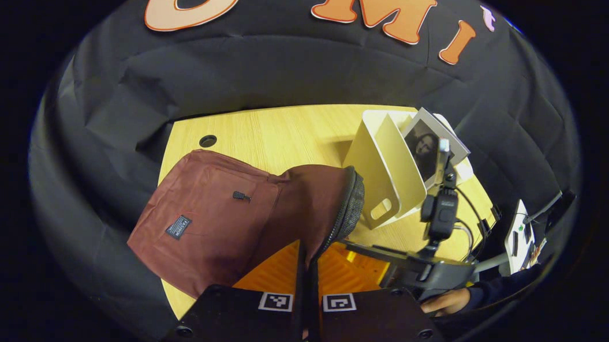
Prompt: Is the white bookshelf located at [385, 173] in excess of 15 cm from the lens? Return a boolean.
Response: true

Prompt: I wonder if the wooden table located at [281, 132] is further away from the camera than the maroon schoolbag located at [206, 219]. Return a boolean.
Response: true

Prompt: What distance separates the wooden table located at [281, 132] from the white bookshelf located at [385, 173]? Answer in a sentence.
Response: The distance is about 35.3 cm.

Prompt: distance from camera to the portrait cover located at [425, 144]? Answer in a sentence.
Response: It's about 38.5 cm away.

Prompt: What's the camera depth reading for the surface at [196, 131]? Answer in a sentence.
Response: It's 51.3 cm away.

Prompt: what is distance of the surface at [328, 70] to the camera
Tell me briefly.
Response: 49.4 cm, roughly.

